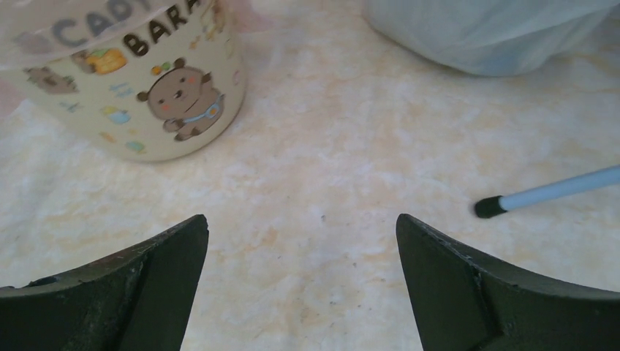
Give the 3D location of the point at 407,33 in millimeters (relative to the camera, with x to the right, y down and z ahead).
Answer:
(110, -163, 355)

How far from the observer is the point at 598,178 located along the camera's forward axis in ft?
0.767

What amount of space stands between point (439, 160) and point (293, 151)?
0.162 metres

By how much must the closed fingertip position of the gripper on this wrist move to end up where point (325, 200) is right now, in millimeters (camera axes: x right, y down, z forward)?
(20, 4, 186)

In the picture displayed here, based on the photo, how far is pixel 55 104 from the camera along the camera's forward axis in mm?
255

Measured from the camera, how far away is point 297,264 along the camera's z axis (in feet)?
1.005

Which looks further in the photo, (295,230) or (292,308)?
(295,230)

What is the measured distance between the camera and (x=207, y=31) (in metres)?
0.274

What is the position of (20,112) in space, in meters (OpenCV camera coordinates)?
(-0.399, -0.089, 0.429)

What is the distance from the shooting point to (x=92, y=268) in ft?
0.279

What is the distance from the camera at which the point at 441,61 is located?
0.362 m

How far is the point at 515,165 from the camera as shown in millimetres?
335

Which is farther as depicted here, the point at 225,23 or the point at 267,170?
the point at 267,170

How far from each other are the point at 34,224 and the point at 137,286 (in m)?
0.370

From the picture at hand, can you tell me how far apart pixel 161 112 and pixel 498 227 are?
1.123 feet

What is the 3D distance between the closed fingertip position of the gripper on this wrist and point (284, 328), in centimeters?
17.6

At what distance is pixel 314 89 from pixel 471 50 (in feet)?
0.599

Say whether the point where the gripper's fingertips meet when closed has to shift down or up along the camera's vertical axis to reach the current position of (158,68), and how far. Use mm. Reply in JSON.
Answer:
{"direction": "up", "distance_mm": 110}

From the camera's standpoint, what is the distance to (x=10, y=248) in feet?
1.106

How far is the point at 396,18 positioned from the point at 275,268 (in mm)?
297

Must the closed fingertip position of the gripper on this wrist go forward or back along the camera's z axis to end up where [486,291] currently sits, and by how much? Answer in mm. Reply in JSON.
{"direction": "back", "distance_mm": 73}

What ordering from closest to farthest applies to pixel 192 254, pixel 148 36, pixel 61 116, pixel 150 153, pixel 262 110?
pixel 192 254, pixel 148 36, pixel 61 116, pixel 150 153, pixel 262 110

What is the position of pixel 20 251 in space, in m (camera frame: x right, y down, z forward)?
(-0.310, 0.079, 0.335)

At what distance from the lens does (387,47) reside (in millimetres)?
430

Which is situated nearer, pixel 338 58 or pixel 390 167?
pixel 390 167

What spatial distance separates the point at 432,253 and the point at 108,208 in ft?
1.186

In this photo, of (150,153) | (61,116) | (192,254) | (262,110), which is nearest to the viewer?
(192,254)
